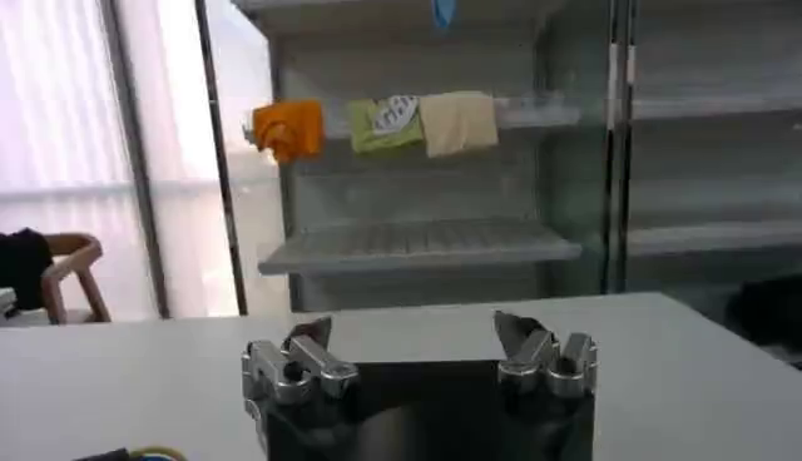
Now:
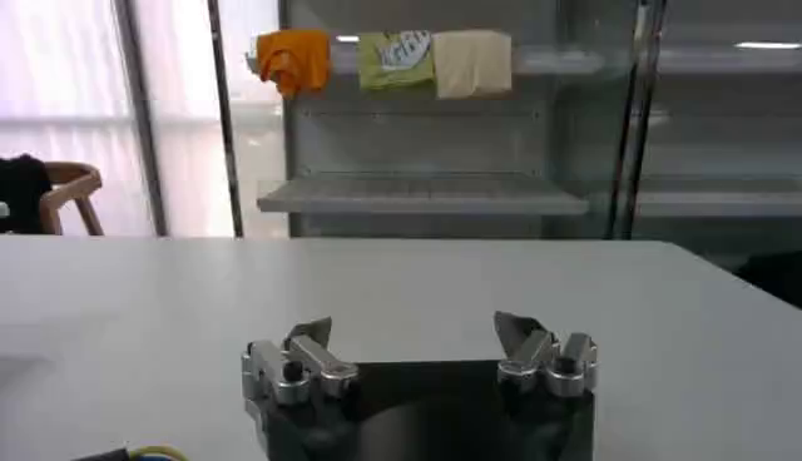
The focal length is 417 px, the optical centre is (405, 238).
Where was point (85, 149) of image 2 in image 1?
[85, 219]
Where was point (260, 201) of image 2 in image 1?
[260, 263]
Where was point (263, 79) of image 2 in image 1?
[260, 148]
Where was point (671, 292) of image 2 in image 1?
[667, 348]
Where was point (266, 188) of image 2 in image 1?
[265, 250]
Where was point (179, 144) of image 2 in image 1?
[178, 210]
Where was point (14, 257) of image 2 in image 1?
[25, 350]
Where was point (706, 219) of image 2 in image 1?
[697, 251]
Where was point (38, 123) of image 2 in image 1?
[37, 195]
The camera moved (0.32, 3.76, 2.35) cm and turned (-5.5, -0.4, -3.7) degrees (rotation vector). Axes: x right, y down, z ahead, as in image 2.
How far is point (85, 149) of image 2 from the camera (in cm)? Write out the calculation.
Match in image 1: (85, 219)
Lens distortion: small
Without the rotation = (85, 219) rotated by (5.5, 0.4, 3.7) degrees = (89, 158)
Shift in y = 158 − 149 = 9 px, too small to triangulate
Depth ≈ 178.6 cm
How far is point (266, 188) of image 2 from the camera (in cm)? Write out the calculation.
Match in image 1: (265, 250)
Lens distortion: small
Without the rotation = (265, 250) rotated by (5.5, 0.4, 3.7) degrees = (269, 201)
Shift in y = 201 − 188 = 13 px
Pixels from centre = 201 − 238 = -37 px
Depth = (focal length × move down − pixels from centre × move ahead) / shift = (417 × 3.76 − (-37) × 2.35) / 13 = (1567.92 − (-86.95)) / 13 = 1654.87 / 13 = 127.3 cm
